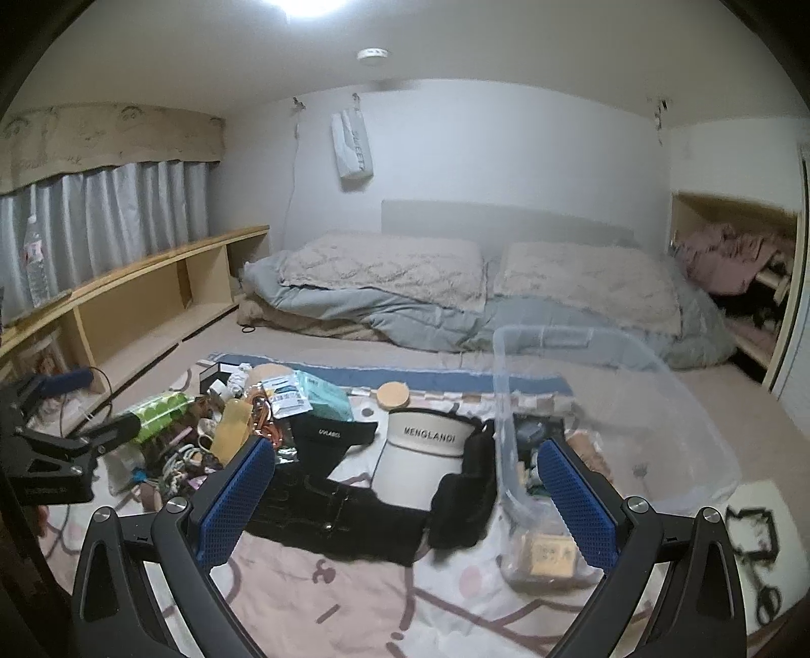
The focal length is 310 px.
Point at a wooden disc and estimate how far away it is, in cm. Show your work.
Position in the image: (392, 396)
Opposite edges: (376, 399), (409, 391)
Span in the image = √((409 - 376)² + (399 - 391)²) = 34 px
Actual span ≈ 6.9 cm
Depth = focal length × actual span / span in the image = 310 × 6.9 / 34 = 62.9 cm
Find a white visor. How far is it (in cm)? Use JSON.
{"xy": [426, 442], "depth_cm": 45.9}
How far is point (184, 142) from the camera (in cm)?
89.3
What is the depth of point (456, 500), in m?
0.372
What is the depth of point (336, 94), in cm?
101.8
